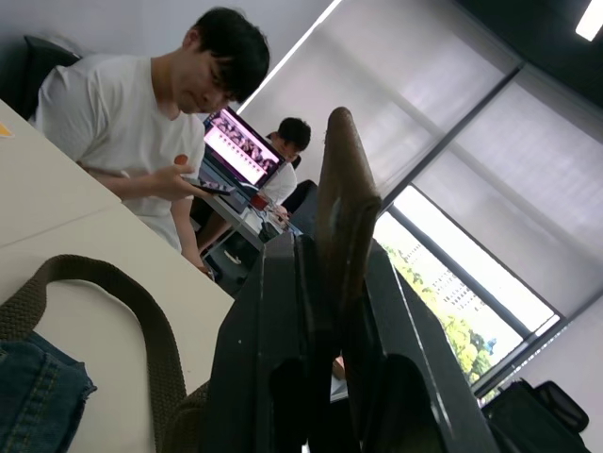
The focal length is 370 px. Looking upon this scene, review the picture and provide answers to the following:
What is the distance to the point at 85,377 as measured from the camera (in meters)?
0.27

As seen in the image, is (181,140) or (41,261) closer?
(41,261)

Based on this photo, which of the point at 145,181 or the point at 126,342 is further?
the point at 145,181

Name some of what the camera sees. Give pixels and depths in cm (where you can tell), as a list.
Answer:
- strap (341, 199)
- person (132, 122): 88.4 cm

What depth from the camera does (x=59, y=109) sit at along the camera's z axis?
0.77 metres

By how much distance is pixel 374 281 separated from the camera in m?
0.07

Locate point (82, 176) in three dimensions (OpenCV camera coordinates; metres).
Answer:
(-0.339, -0.077, 0.569)

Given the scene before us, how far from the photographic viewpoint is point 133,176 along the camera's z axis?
921 millimetres

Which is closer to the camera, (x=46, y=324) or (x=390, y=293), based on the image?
(x=390, y=293)

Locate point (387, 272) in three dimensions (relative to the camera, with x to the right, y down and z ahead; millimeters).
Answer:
(17, 9, 72)

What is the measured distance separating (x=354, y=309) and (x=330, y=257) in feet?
0.03

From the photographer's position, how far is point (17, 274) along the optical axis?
324mm

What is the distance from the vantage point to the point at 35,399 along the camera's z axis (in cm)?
22.3

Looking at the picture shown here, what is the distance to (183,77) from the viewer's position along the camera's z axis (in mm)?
900

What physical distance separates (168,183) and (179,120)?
0.697 feet

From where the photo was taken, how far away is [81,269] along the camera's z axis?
1.213 feet

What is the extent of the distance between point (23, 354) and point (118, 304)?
14.6 centimetres

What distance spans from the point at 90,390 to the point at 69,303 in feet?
0.34
